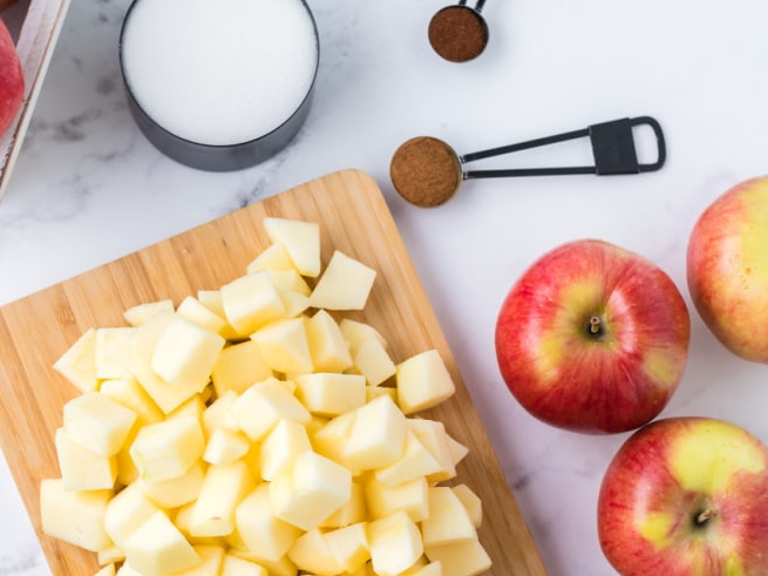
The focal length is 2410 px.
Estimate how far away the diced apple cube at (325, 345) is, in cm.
100.0
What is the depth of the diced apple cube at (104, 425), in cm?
99.5
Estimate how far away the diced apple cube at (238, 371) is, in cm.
100.0
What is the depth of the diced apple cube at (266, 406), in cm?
97.9
